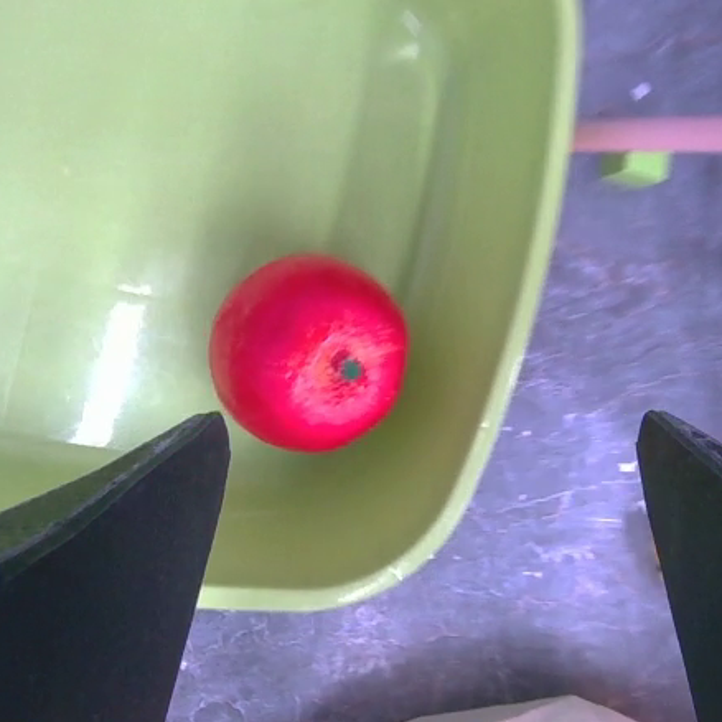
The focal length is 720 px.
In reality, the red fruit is 72 millimetres wide.
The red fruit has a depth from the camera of 246 millimetres.
